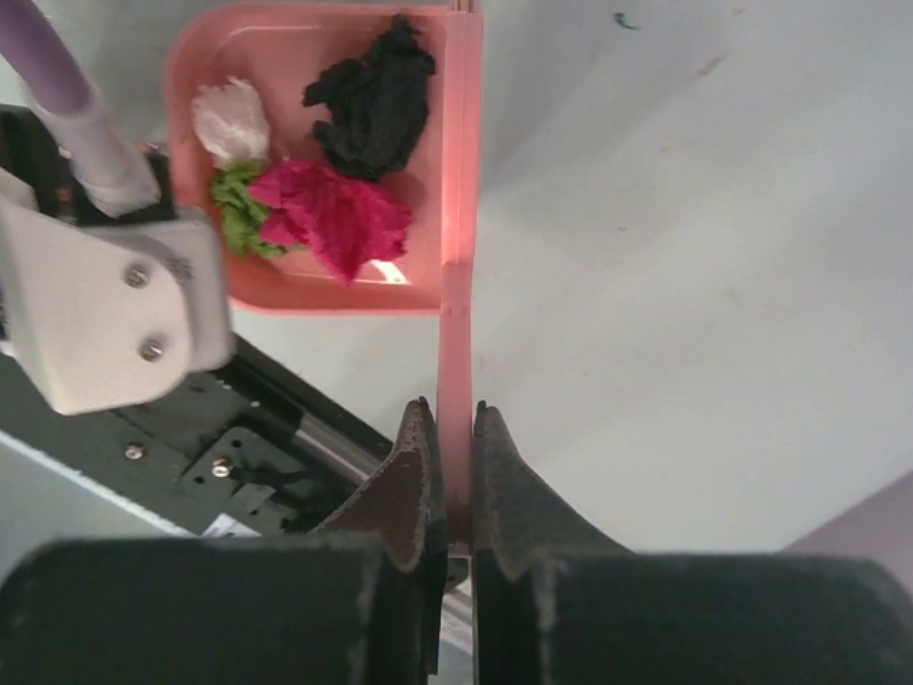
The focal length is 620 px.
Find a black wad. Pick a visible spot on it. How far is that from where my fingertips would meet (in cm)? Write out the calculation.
Where the fingertips would meet: pixel (460, 413), depth ≈ 14.9 cm
Black wad: pixel (374, 93), depth ≈ 27.0 cm
Forward = object depth - fingertip depth = 27.0 - 14.9 = 12.1 cm
Right of the fingertips ≈ -3.9 cm
Down from the fingertips ≈ -12.7 cm
Total distance = √(forward² + right² + down²) = √(12.1² + (-3.9)² + (-12.7)²) = 18.0 cm
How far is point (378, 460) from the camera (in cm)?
40.1
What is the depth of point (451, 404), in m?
0.125
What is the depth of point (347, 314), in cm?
31.6
